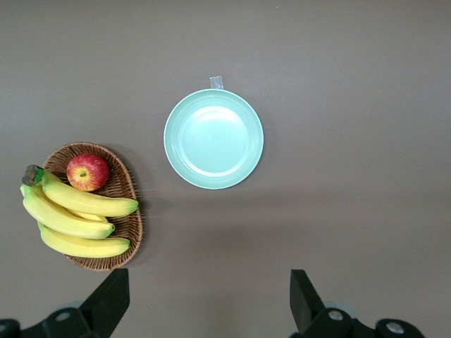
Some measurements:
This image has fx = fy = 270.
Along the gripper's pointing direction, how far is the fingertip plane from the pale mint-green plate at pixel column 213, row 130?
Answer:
0.402 m
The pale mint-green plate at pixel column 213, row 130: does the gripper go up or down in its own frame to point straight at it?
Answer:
up
